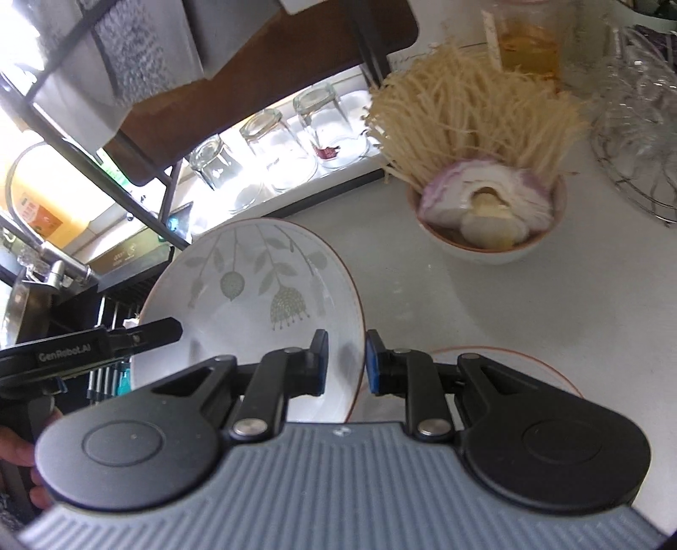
(1) What's the distance to point (156, 226) from the camera position?
(A) 437 mm
(B) 307 mm
Solution: B
(2) What's the distance to point (382, 389) from the camera position?
(A) 571 mm
(B) 173 mm
(C) 314 mm
(D) 95 mm
Solution: D
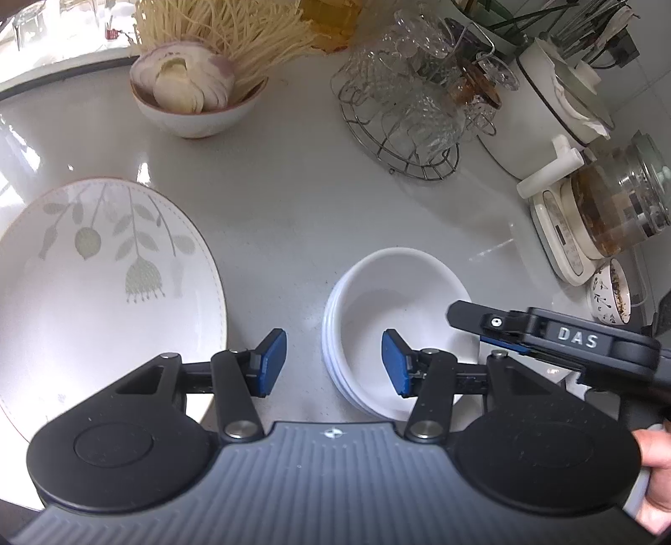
(3) What's the distance to point (355, 323) from the camera position?
(A) 213 mm
(B) 390 mm
Solution: A
(4) What's the distance to point (219, 387) from the camera position?
(A) 47 mm
(B) 28 mm
(C) 77 mm
(D) 17 mm
Solution: C
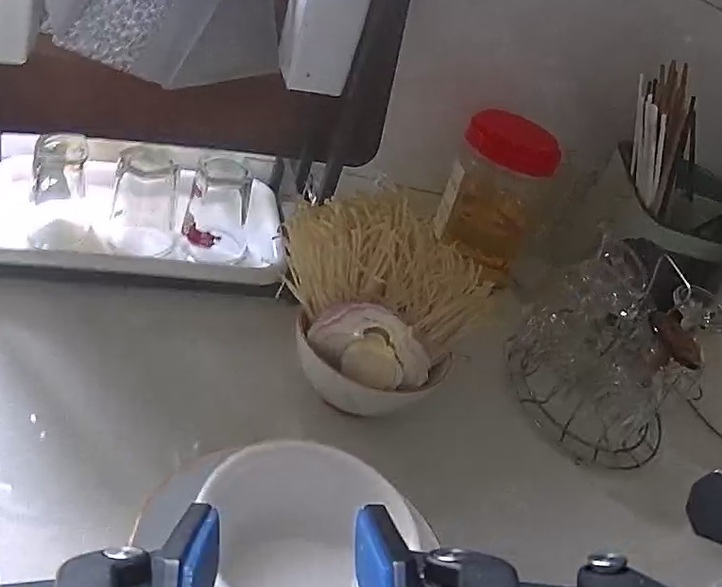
(5) What's the distance to point (575, 121) from the camera position?
(A) 1327 mm
(B) 704 mm
Solution: B
(6) What's the distance to point (245, 0) from the camera position?
(A) 292 mm
(B) 688 mm
(C) 1057 mm
(D) 449 mm
Solution: D
